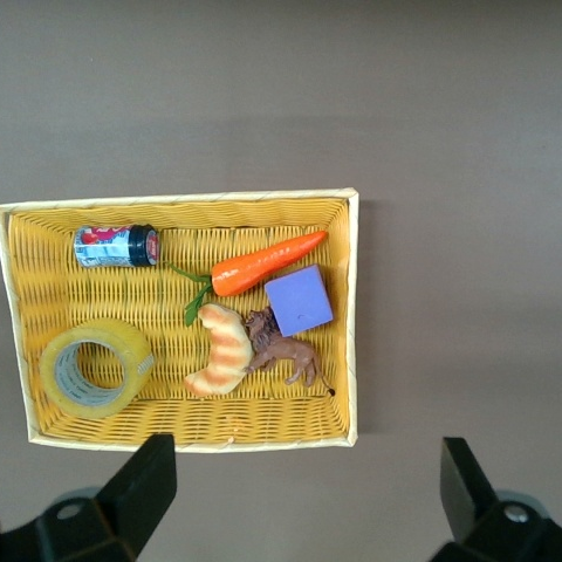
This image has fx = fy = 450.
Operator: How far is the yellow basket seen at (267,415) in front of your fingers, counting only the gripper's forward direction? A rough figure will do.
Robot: Along where the gripper points, the separation between its tips and the yellow basket seen at (267,415) is 0.38 m.
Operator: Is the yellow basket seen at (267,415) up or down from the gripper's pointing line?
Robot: In the gripper's own frame, the vertical direction toward the yellow basket seen at (267,415) is down.
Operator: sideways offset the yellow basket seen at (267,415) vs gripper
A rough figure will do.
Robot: The TCP must translate sideways to align with the yellow basket seen at (267,415), by 0.08 m left.
